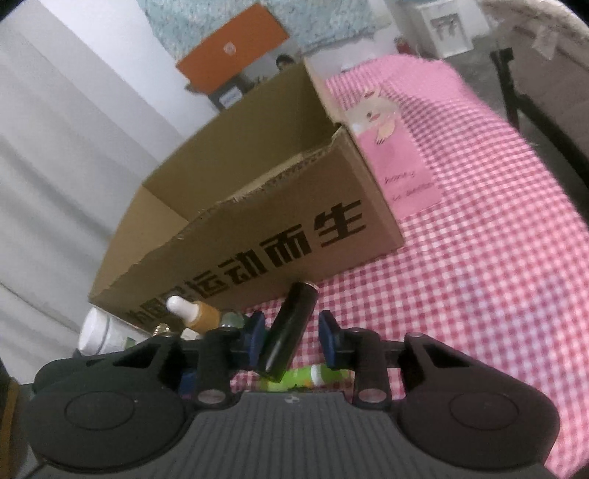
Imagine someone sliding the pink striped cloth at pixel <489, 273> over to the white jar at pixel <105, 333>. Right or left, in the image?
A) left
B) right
A)
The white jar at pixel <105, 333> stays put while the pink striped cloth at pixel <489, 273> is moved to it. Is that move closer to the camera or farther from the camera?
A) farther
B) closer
A)
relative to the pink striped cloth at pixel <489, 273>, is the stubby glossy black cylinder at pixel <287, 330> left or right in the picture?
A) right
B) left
B)
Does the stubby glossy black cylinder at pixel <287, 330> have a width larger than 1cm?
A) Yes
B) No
A)
